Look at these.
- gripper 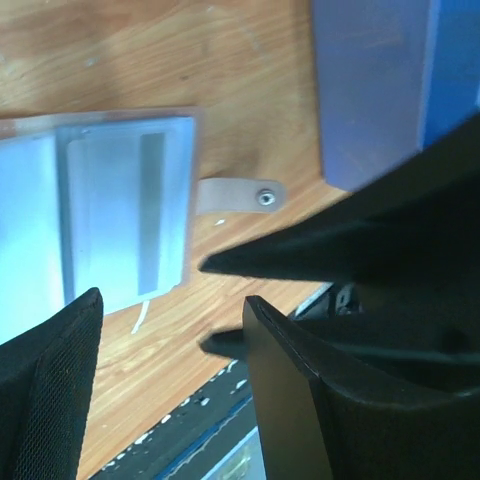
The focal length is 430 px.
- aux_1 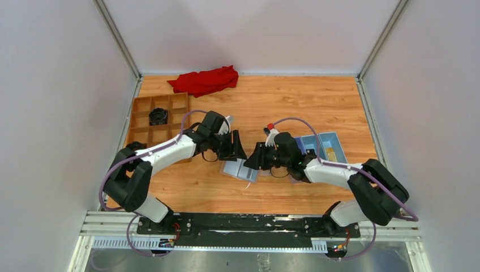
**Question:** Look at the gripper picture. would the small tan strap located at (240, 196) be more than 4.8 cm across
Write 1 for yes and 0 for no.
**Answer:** 0

